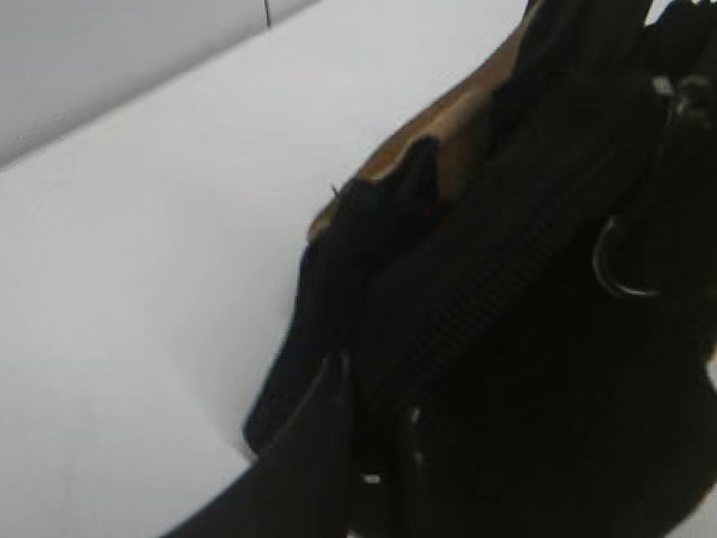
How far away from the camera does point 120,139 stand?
0.43 meters

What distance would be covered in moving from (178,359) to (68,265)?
10.6 centimetres

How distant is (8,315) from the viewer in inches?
12.88

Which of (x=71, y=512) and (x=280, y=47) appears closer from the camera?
(x=71, y=512)

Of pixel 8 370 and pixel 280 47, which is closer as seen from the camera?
pixel 8 370

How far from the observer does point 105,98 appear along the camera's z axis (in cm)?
44.8

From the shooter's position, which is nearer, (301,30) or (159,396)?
(159,396)

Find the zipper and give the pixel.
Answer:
(482, 286)

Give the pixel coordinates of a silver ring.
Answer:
[618, 263]

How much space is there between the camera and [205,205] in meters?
0.39

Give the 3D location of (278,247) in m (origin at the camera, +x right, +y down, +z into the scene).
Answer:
(-0.053, -0.002, 0.367)

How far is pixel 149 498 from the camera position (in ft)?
0.87

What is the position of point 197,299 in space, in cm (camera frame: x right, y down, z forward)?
(-9.8, 3.0, 33.8)

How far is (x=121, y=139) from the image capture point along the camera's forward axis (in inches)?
17.06

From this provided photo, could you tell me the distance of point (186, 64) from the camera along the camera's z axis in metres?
0.49

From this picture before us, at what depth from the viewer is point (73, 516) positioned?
0.26 metres

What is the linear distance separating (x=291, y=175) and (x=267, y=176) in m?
0.02

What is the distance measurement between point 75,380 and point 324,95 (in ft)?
0.98

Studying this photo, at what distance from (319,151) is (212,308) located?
0.16 metres
